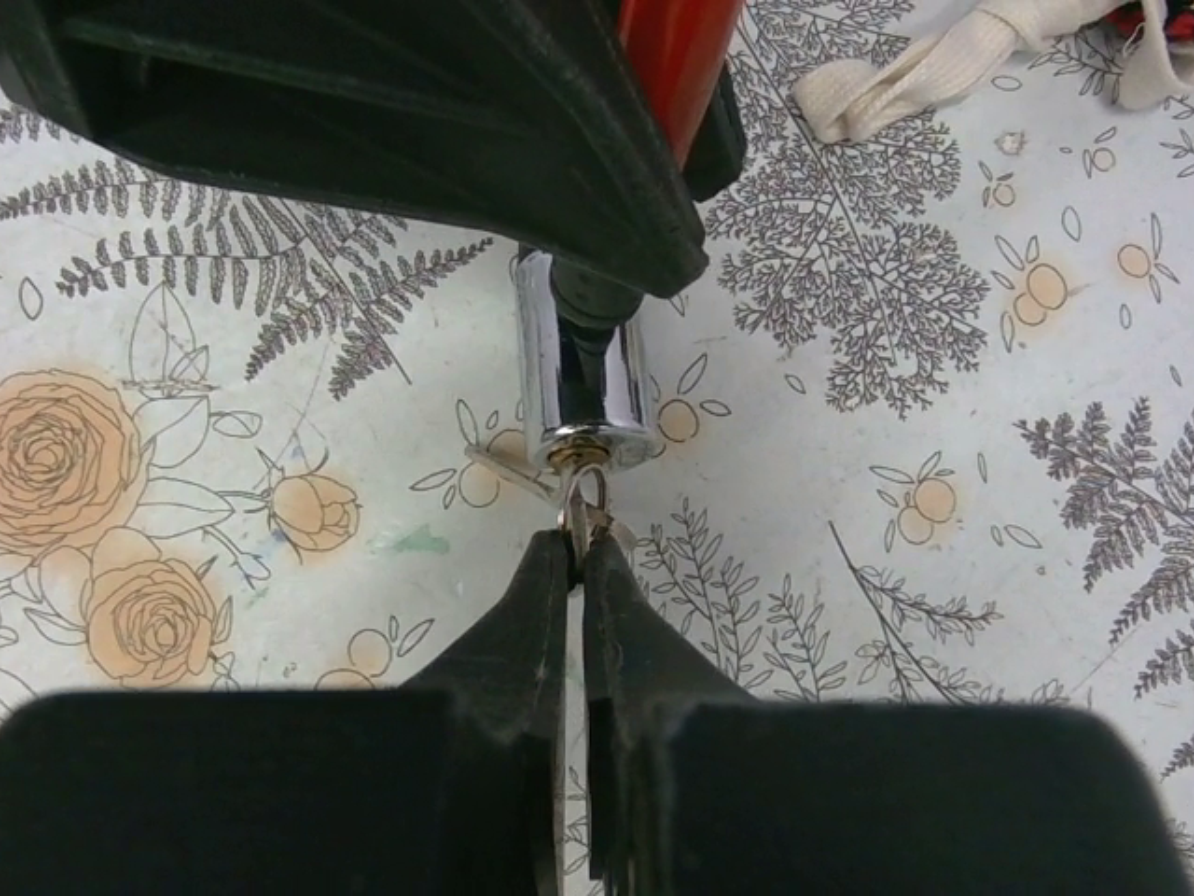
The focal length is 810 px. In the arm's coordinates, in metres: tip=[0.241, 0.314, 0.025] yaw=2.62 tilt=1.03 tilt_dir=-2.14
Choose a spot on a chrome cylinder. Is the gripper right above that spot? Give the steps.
Chrome cylinder: pixel (584, 381)
Spot straight below the gripper: (572, 559)
Offset right in the image ≈ 0.000 m
Offset up in the image ≈ 0.031 m
Image right, in the arm's axes = (cos(yaw), sin(yaw)) = (cos(2.62), sin(2.62)) = (-0.867, 0.498)
Image up, in the arm's axes = (-sin(yaw), cos(yaw)) = (-0.498, -0.867)
Move = offset right × image right + offset up × image up = 0.000 × (-0.867, 0.498) + 0.031 × (-0.498, -0.867) = (-0.015, -0.027) m
Goal = tip + move = (0.241, 0.314) + (-0.015, -0.027) = (0.226, 0.287) m
Length of the move = √((-0.015)² + (-0.027)²) = 0.031 m
Lined up (within 0.02 m)? 0.031 ≥ 0.02, so no
